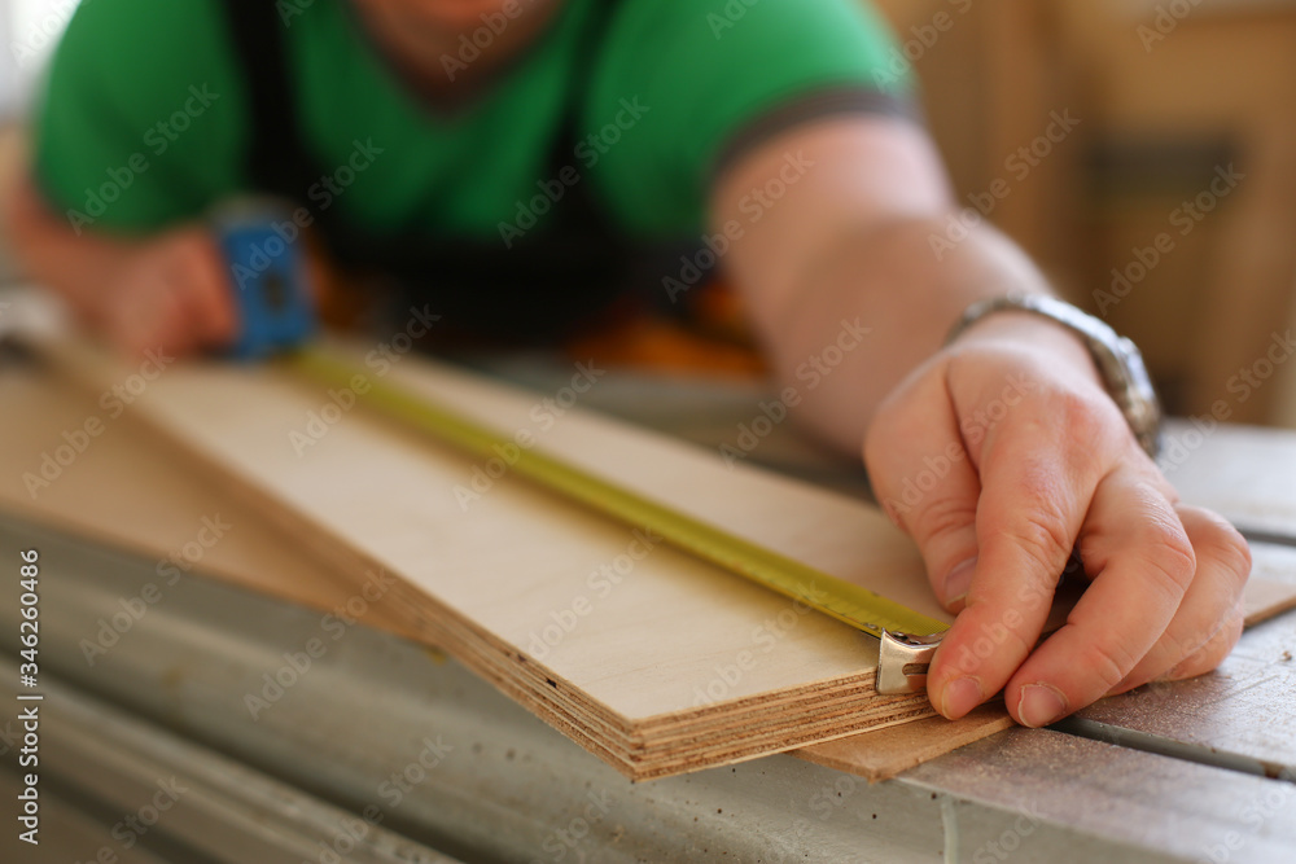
Give me the range from the camera to the tape measure located at (567, 479). Use centimeters.
Answer:
62.3 cm
Give me the range from the camera to the surface at (911, 446). Use centimeters.
Answer:
51.7 cm
Give me the range from the camera to the surface at (832, 144). Use centimeters.
Answer:
75.8 cm
Give me the range from the camera to the surface at (1235, 562). Use centimeters.
Answer:
46.8 cm
Give me the range from the camera to the surface at (868, 206). Use centimeters.
Answer:
71.9 cm
Find the real distance, not the image one, between the surface at (868, 206) and the tape measure located at (567, 479). Use centimeters.
Answer:
21.4 cm
